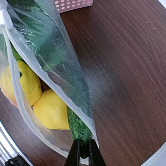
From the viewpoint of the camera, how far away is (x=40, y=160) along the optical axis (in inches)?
9.76

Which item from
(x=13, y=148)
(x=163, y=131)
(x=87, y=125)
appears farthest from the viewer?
(x=163, y=131)

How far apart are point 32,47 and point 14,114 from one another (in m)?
0.250

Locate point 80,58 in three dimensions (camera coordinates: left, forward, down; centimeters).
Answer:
(0.7, 28.1, -6.0)

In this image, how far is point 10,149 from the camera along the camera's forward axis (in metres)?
0.242

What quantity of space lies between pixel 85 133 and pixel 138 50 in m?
0.292

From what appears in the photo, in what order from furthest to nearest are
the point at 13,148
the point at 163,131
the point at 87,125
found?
the point at 163,131 → the point at 13,148 → the point at 87,125

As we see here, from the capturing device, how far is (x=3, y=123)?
248mm

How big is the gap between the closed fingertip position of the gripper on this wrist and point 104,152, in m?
0.221

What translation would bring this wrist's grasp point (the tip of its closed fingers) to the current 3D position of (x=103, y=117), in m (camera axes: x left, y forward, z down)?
(-0.047, 0.180, 0.030)

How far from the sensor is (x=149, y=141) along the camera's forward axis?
0.277 m

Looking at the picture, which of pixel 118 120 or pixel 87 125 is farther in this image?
pixel 118 120

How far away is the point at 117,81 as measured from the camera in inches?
11.17

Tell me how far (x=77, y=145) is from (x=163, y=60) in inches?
14.09

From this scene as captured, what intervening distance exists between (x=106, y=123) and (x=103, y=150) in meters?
0.076

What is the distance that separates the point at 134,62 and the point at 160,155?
340mm

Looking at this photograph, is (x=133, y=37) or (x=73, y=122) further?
(x=133, y=37)

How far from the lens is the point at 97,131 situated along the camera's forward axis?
0.881 feet

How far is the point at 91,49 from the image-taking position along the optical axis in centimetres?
28.6

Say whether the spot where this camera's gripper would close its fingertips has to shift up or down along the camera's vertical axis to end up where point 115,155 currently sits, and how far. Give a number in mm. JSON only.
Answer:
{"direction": "down", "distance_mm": 141}

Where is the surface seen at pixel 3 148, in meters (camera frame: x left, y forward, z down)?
(0.220, 0.239, 0.183)

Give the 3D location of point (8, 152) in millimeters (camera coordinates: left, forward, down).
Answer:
(209, 239, 195)

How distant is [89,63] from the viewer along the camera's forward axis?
282mm

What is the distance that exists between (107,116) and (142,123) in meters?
0.107

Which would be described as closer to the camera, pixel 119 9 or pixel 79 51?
pixel 79 51

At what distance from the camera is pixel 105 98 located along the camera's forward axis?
0.277 m

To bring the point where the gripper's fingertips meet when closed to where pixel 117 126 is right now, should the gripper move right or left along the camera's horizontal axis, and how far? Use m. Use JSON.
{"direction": "right", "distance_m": 0.084}
